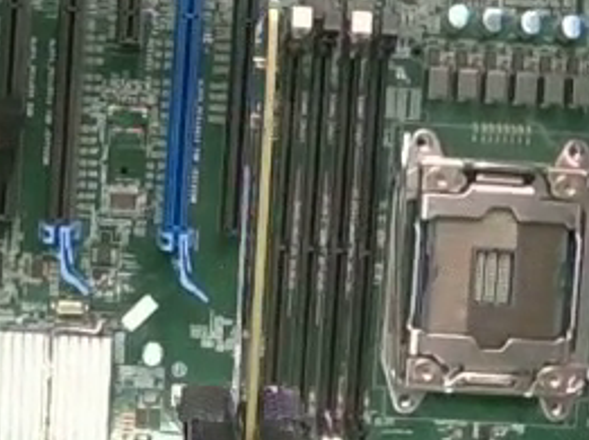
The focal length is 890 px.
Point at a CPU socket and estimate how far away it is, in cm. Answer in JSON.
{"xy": [490, 240], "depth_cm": 32.0}
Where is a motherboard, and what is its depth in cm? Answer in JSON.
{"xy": [330, 93], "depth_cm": 31.9}
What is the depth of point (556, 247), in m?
0.321
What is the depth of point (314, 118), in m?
0.318
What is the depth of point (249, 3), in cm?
31.3
